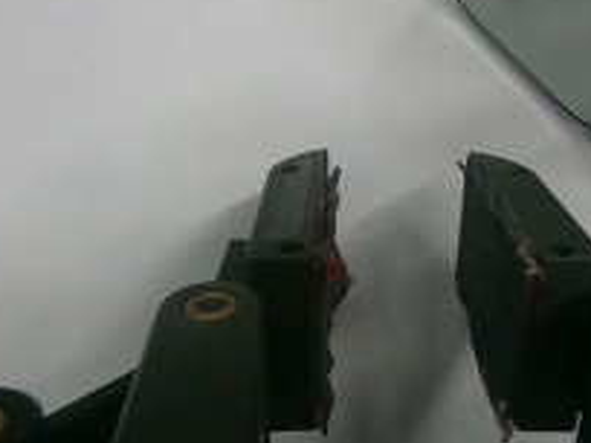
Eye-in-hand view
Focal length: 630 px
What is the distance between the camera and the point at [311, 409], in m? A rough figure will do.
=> 0.08
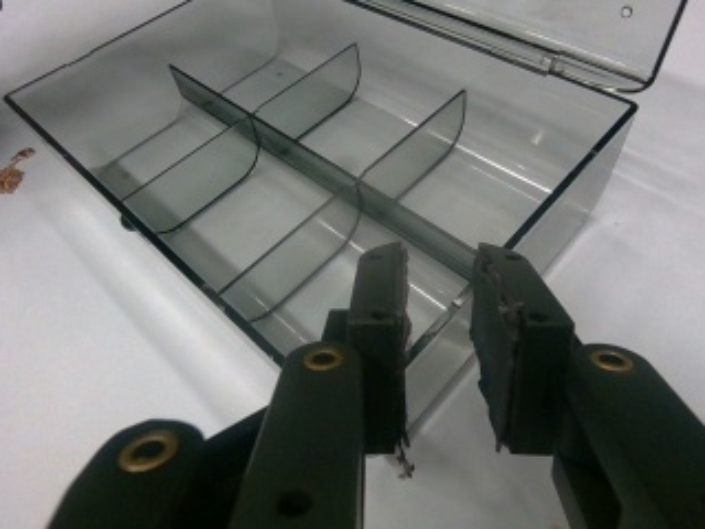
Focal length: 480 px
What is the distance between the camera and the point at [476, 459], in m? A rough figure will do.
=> 0.13
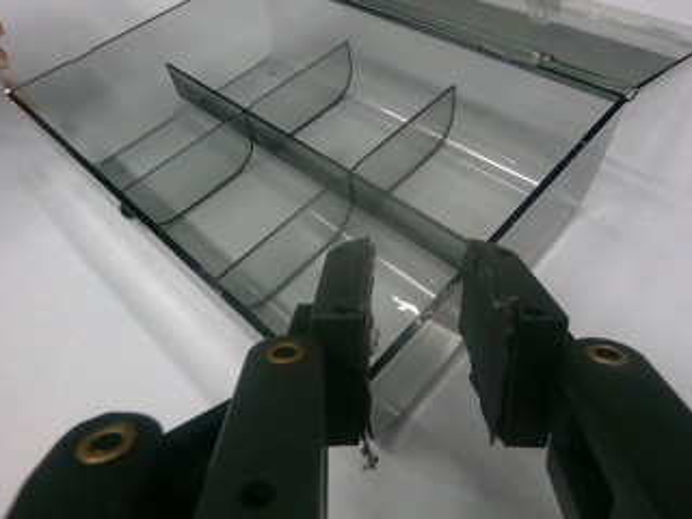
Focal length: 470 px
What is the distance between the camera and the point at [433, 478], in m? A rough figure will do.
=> 0.12
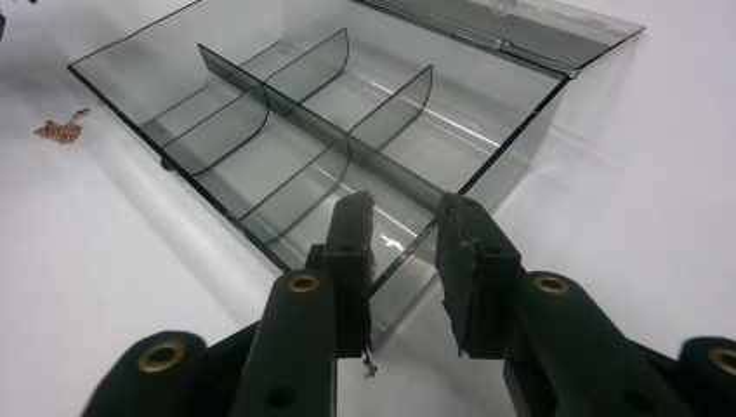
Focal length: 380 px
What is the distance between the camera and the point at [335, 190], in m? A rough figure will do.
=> 0.17
